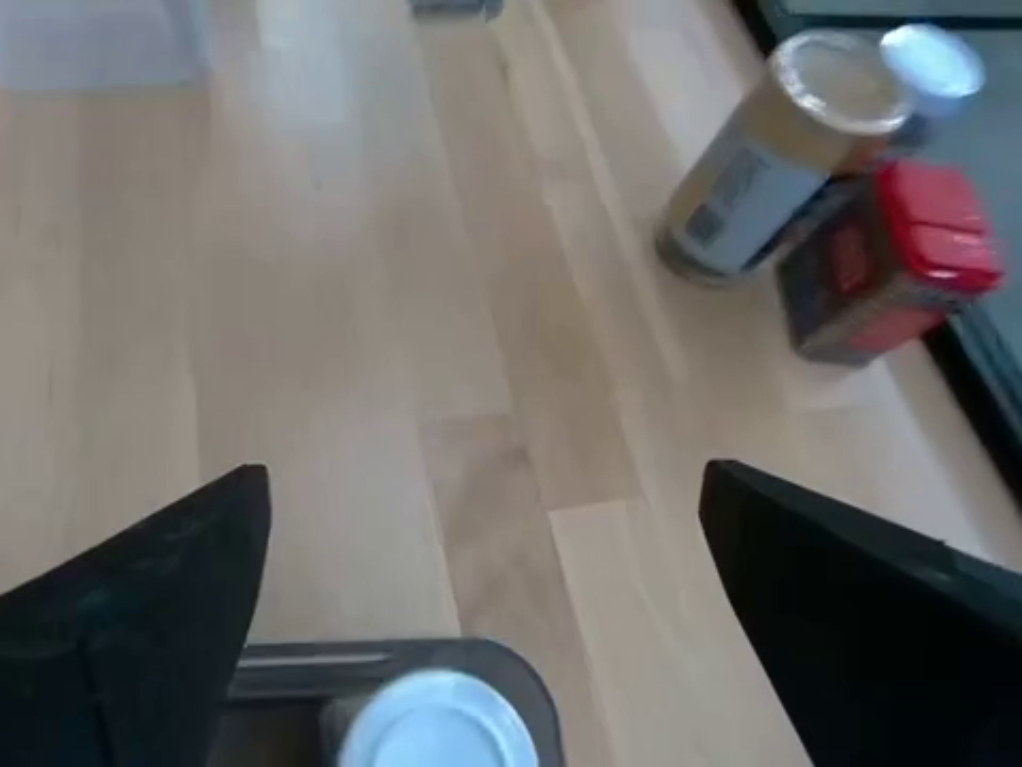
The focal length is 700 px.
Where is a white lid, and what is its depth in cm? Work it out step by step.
Position in the image: (439, 721)
Endpoints: (358, 717), (518, 717)
Size in pixels = 518 − 358 = 160 px
Physical size ≈ 3.6 cm
Depth = focal length × physical size ÷ size in pixels = 700 × 3.6 ÷ 160 = 15.8 cm
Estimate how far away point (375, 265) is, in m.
0.342
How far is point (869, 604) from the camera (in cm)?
7.2
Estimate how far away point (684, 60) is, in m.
0.455
